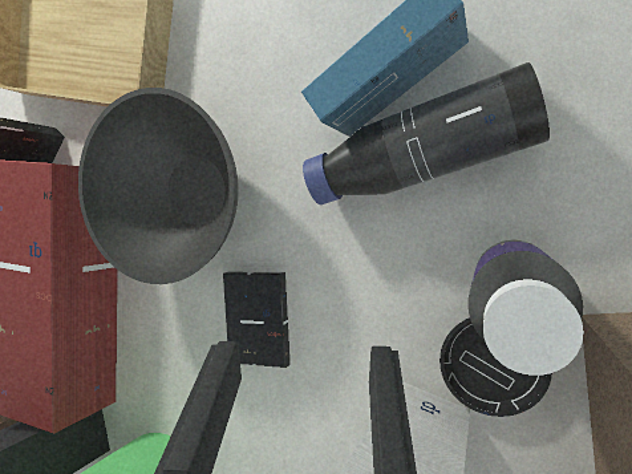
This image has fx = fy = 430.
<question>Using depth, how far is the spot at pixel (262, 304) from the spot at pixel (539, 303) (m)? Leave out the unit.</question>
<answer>0.209</answer>
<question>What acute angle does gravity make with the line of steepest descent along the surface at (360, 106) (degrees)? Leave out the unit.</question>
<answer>0</answer>
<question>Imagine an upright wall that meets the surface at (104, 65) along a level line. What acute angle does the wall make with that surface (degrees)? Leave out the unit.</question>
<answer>90</answer>
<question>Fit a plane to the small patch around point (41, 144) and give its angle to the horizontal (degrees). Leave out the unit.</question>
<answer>90</answer>
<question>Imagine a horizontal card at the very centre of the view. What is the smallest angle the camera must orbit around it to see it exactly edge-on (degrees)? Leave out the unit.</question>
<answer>67</answer>
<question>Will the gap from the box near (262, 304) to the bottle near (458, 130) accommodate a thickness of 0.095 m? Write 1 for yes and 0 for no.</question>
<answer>0</answer>
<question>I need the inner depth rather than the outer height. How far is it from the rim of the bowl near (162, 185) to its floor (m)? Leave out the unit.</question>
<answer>0.046</answer>
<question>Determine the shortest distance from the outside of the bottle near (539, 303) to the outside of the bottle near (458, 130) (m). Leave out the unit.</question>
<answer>0.047</answer>
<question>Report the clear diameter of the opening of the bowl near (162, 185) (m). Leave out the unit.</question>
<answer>0.119</answer>
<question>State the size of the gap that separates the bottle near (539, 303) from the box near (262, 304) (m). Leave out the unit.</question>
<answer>0.130</answer>
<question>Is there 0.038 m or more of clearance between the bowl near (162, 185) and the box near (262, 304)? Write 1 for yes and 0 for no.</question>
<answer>0</answer>
